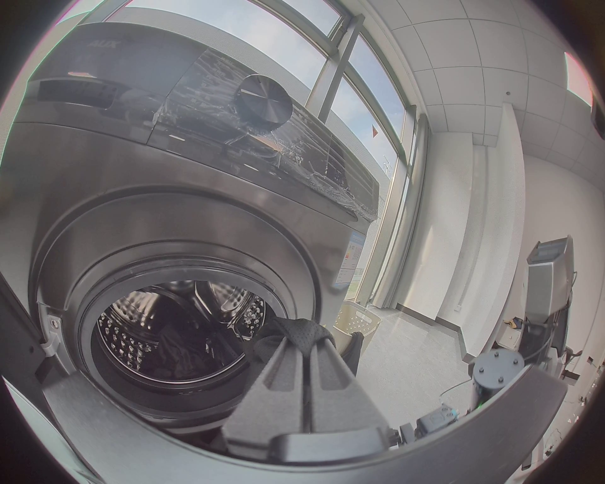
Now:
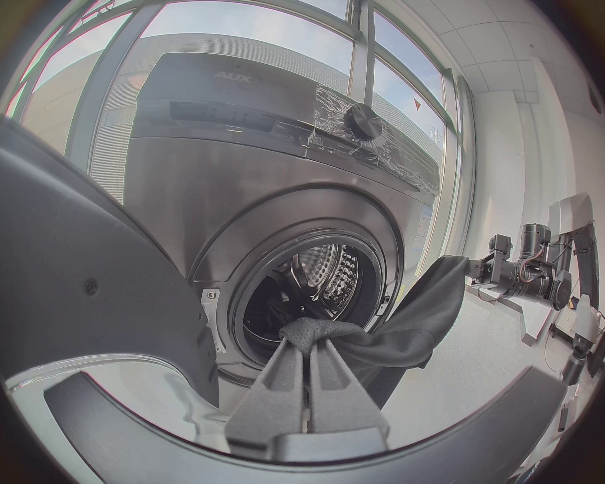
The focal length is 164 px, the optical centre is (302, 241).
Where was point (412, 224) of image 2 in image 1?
[335, 254]
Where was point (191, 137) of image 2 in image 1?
out of view
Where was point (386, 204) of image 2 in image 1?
[291, 225]
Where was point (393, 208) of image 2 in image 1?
[304, 232]
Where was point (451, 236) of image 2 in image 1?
[389, 263]
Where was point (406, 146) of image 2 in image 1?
[335, 151]
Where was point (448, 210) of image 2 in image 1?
[388, 235]
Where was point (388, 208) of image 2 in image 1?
[295, 232]
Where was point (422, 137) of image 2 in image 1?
[372, 164]
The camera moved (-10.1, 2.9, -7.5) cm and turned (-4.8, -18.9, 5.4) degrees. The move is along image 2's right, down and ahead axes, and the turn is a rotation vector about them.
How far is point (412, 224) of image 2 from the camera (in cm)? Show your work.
Same point in image 1: (335, 254)
Lens distortion: too large to triangulate
Estimated depth ≈ 32.3 cm
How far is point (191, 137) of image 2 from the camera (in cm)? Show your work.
Same point in image 1: out of view, so can't triangulate
Estimated depth ≈ 13.6 cm
